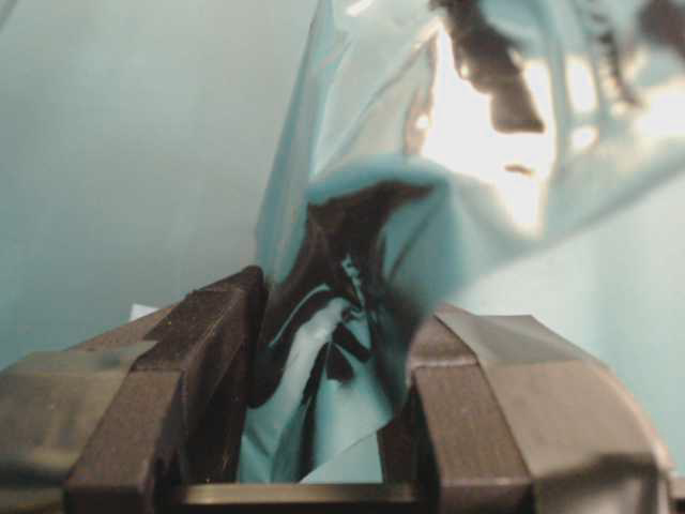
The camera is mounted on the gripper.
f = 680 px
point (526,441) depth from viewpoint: 2.6 inches
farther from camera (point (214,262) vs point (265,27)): point (265,27)
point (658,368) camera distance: 6.4 inches
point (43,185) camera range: 6.1 inches
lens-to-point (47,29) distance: 7.0 inches
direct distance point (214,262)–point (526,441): 3.8 inches
